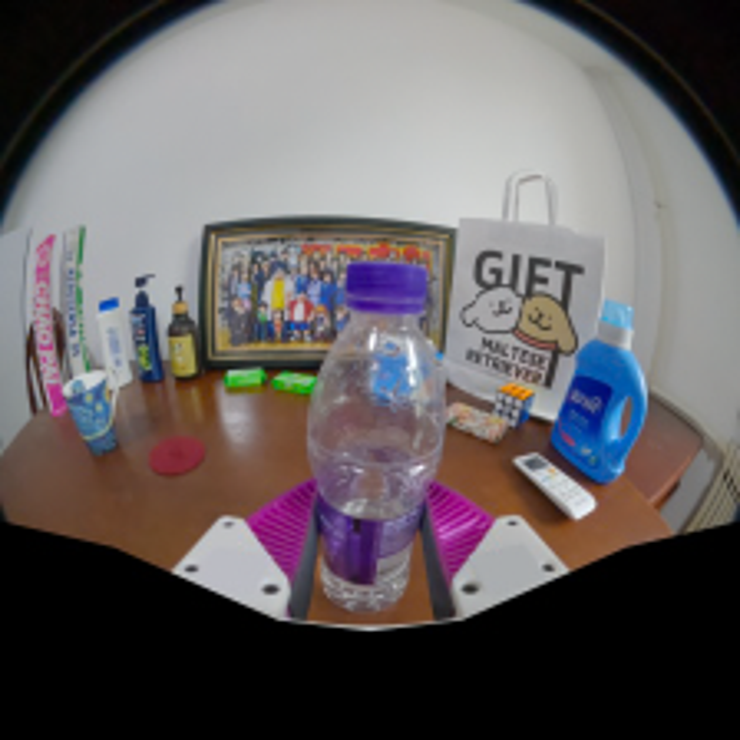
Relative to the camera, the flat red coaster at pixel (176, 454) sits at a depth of 0.312 m.
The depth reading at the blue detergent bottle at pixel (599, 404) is 0.288 m.
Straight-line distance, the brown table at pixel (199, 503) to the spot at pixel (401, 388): 0.285 m.
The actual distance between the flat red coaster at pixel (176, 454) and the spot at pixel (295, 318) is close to 0.391 m.
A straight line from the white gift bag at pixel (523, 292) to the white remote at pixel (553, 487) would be 0.329 m long.
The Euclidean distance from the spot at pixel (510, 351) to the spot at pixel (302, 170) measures 0.634 m.
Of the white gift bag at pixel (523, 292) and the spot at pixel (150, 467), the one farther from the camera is the white gift bag at pixel (523, 292).
